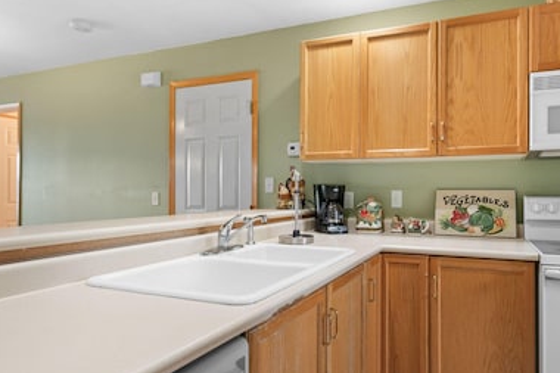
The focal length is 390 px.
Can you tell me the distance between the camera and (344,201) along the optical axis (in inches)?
103

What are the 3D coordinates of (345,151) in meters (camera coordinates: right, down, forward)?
(0.41, -0.21, 2.32)

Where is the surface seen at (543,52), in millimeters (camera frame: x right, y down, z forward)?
(1294, -658, 1768)

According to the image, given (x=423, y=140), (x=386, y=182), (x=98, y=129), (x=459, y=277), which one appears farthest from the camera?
(x=98, y=129)

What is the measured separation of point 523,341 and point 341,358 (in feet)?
2.87

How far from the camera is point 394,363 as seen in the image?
190cm

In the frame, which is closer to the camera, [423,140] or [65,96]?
[423,140]

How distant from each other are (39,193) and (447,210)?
4.04m

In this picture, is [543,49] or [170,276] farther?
[543,49]

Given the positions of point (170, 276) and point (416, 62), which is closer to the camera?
point (170, 276)

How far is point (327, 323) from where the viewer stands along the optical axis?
1.28m

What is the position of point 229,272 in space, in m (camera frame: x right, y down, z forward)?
(-0.18, 0.32, 1.53)

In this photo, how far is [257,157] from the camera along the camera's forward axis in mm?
3034

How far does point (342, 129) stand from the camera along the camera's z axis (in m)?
2.34

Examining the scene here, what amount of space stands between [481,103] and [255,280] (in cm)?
146

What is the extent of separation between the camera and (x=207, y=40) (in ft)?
10.9

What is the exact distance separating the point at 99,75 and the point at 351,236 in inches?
116

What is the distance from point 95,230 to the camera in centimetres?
128

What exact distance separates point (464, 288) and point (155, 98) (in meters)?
2.95

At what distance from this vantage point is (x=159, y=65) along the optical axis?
3590mm

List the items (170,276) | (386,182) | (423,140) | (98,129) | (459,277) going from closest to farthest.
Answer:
(170,276) < (459,277) < (423,140) < (386,182) < (98,129)

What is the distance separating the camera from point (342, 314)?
143 centimetres

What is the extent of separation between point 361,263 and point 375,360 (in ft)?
1.84
